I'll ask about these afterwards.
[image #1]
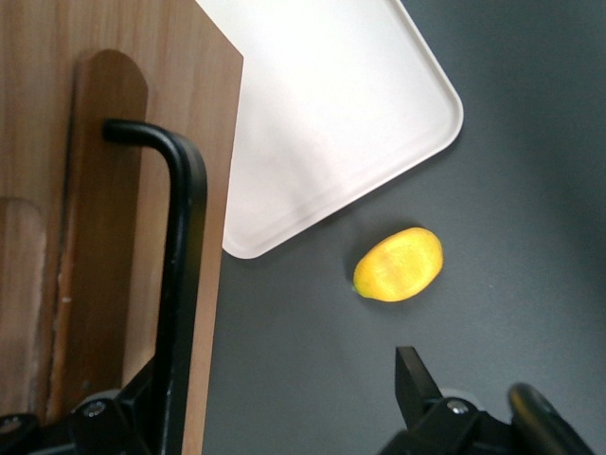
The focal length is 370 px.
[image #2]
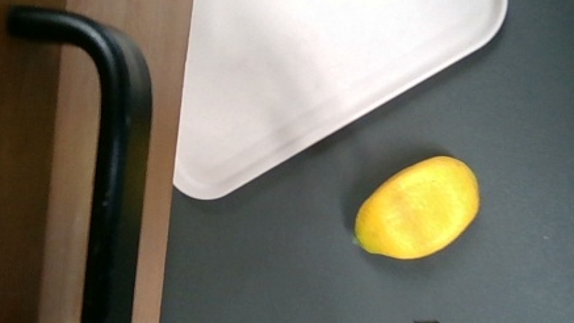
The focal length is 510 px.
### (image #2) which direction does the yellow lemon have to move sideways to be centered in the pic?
left

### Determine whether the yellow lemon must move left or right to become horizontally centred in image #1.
left

